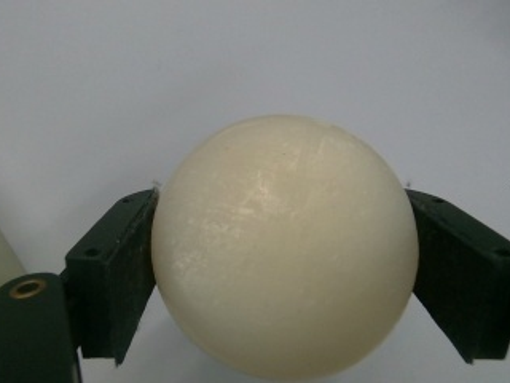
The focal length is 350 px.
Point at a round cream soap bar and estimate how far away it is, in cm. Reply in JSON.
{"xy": [286, 248], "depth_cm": 7.2}
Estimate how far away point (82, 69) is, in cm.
22.3
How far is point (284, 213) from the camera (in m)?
0.072
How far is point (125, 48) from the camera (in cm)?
23.2
